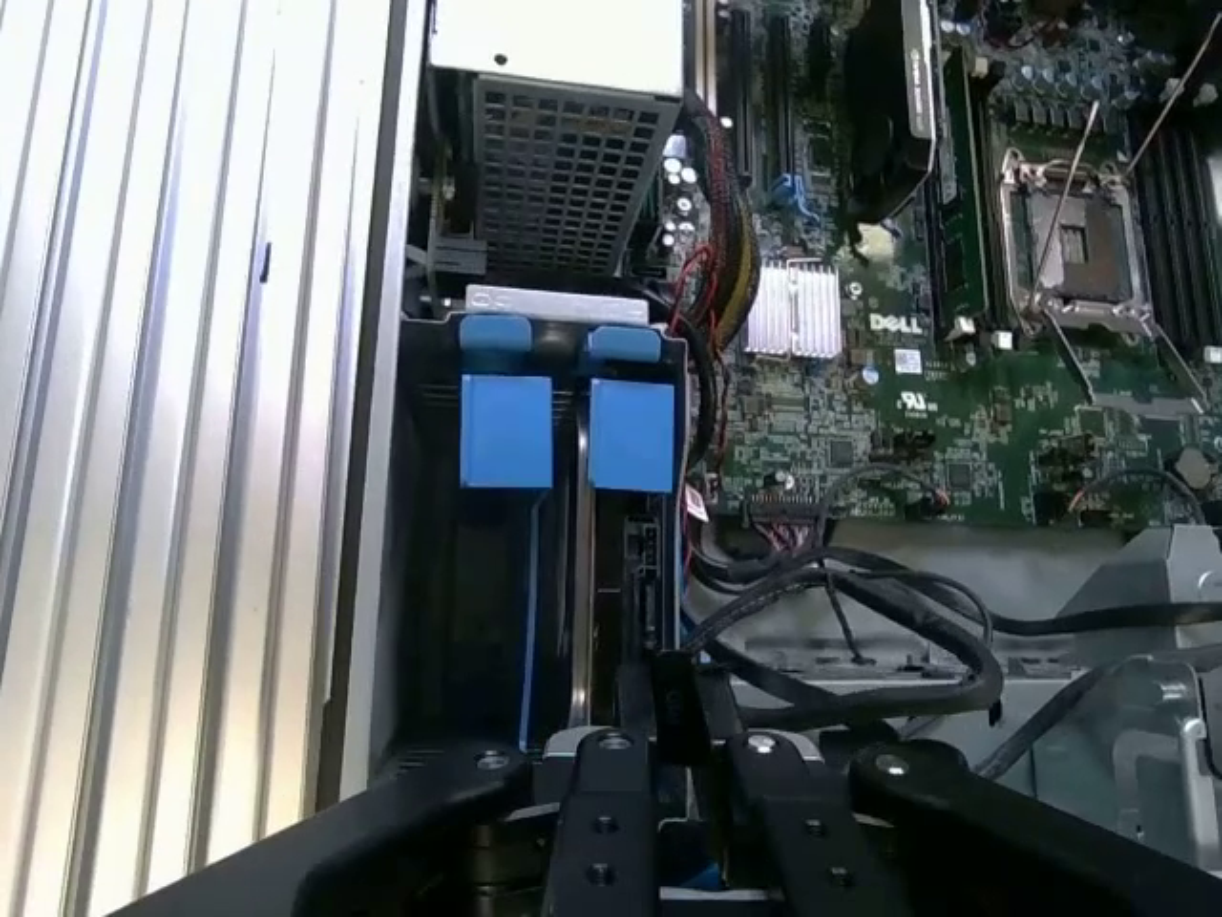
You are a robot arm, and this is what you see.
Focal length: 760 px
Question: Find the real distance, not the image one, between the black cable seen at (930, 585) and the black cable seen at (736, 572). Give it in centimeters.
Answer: 9.8 cm

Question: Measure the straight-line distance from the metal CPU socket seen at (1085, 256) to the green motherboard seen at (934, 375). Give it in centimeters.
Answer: 11.3 cm

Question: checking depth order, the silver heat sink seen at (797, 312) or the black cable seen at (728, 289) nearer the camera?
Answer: The black cable

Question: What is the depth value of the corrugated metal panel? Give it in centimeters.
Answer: 32.6 cm

